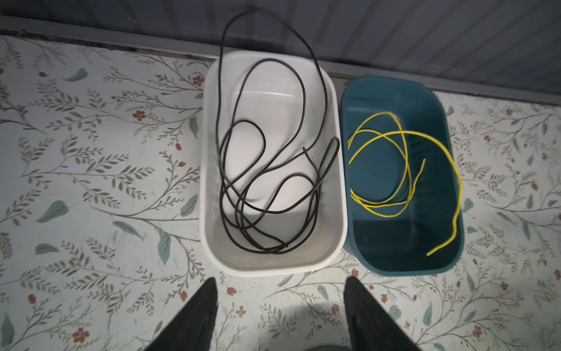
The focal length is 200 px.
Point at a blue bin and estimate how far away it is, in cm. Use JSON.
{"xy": [394, 249], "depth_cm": 30.1}
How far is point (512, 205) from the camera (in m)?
0.366
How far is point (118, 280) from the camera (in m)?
0.232
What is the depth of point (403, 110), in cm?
33.3
